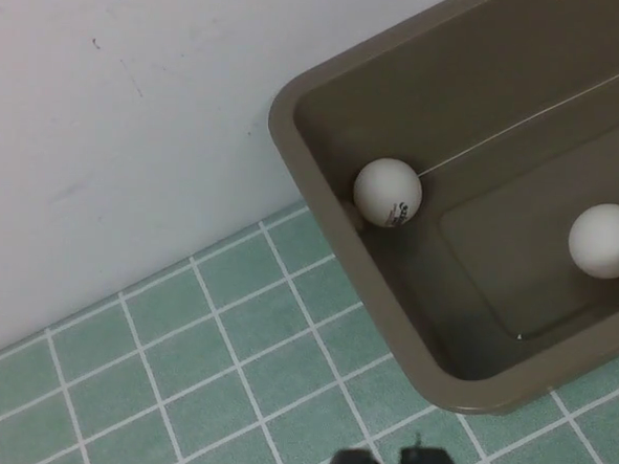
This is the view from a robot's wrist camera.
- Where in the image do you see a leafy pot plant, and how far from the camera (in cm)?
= No leafy pot plant visible.
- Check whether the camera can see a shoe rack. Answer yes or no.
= No.
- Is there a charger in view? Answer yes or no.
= No.
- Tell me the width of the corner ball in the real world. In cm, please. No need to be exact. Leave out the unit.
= 4
